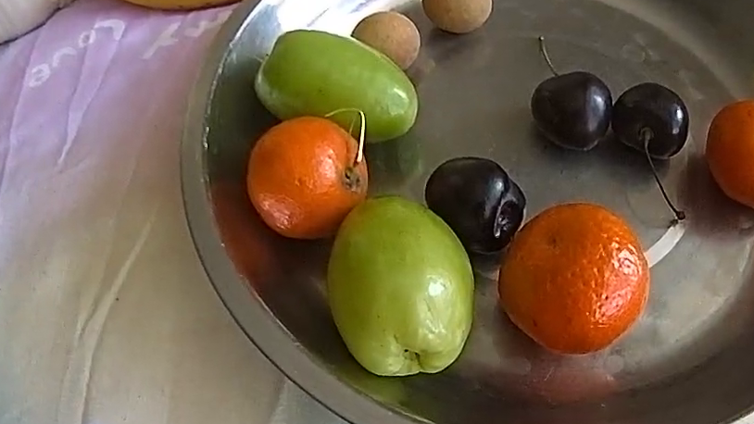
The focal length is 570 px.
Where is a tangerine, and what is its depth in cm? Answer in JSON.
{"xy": [576, 275], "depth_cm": 13.4}
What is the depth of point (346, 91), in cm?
17.1
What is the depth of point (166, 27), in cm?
24.3
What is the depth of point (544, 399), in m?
0.15
